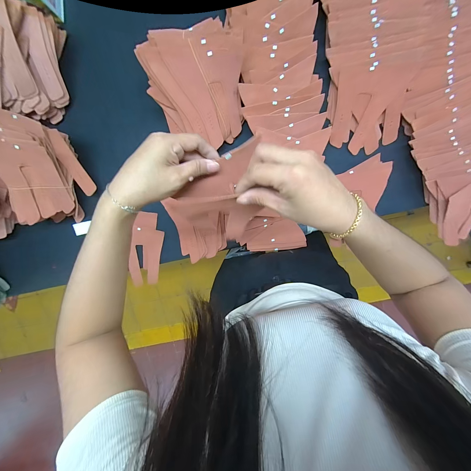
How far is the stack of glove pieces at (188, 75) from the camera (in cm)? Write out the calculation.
Edges: (215, 18), (216, 149)
True span ≈ 27.2 cm
Span in the image = √((216 − 215)² + (149 − 18)²) = 131 px
Focal length ≈ 220 px
Distance from the camera = focal length × true span / span in the image = 220 × 27.2 / 131 = 45.7 cm
